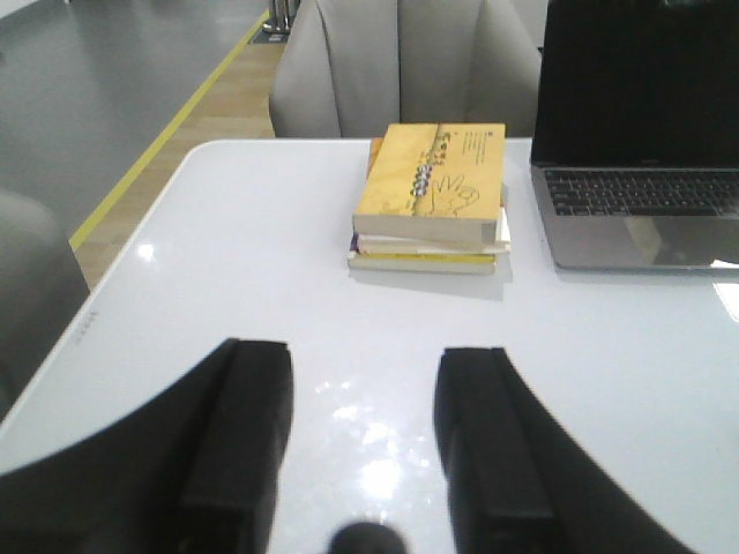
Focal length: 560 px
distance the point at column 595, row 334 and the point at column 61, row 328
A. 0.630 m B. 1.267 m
A
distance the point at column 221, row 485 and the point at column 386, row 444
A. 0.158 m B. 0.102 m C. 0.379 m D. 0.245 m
C
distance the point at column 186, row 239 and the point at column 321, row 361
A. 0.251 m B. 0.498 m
A
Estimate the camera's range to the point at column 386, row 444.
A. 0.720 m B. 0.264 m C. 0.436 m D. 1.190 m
C
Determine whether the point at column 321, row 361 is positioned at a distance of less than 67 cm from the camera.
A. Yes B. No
A
